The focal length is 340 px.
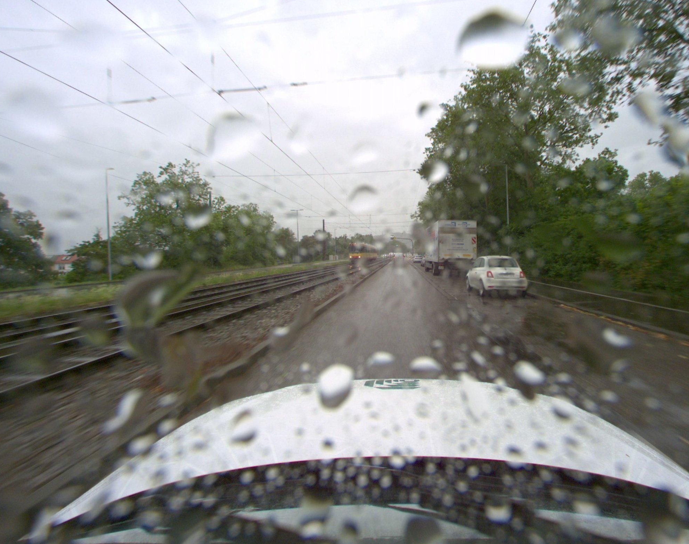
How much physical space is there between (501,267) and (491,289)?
2.87 ft

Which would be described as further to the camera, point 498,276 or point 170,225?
point 170,225

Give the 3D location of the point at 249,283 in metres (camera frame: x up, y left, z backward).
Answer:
(-0.61, 5.13, -19.83)

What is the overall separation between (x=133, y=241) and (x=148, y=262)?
3935 millimetres

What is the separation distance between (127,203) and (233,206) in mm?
16609

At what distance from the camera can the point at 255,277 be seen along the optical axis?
23.8 m

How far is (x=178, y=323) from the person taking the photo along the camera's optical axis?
8.39 m

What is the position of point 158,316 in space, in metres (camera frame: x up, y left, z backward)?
(-1.06, 4.55, -9.23)

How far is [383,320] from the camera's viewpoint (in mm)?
7816

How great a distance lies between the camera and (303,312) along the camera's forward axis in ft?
27.9

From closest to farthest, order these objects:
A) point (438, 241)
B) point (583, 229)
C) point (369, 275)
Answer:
point (583, 229)
point (438, 241)
point (369, 275)

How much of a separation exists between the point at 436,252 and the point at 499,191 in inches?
759

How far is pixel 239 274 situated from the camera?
22.8m

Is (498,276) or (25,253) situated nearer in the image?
(498,276)

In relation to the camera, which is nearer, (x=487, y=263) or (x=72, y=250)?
(x=487, y=263)

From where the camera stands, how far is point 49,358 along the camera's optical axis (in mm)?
5762

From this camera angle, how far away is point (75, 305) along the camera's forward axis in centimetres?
1154

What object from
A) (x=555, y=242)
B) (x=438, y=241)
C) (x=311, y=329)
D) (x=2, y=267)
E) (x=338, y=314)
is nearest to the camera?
(x=311, y=329)

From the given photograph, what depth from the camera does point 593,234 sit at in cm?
1358

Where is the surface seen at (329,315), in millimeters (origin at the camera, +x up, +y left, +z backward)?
(-1059, 308, -8558)

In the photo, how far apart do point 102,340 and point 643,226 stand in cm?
1700

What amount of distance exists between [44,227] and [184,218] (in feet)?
42.9

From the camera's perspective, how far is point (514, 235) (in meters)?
23.3
